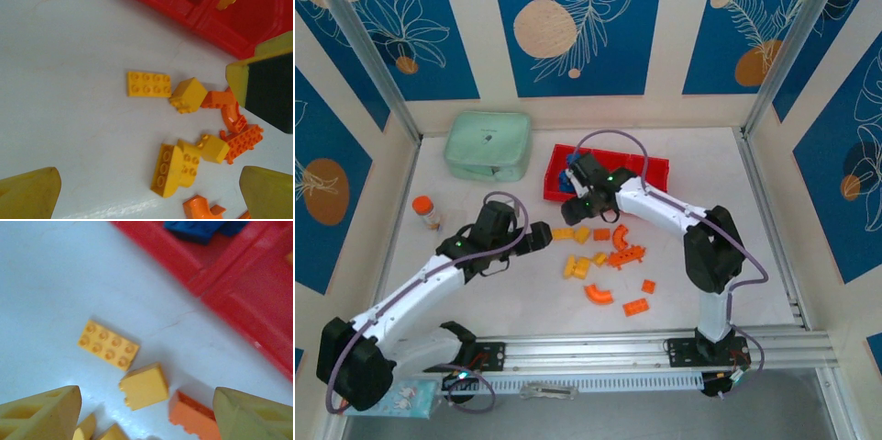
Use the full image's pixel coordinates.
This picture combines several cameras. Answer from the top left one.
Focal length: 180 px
I need to center on the yellow brick @ column 188, row 95. Shift left or right? -> Right
What distance is the flat yellow plate @ column 148, row 84 from the robot's fingertips in m? -> ~0.160 meters
What's the forward offset of the yellow brick @ column 188, row 95 from the fingertips along the tool axis in m? -> ~0.156 meters
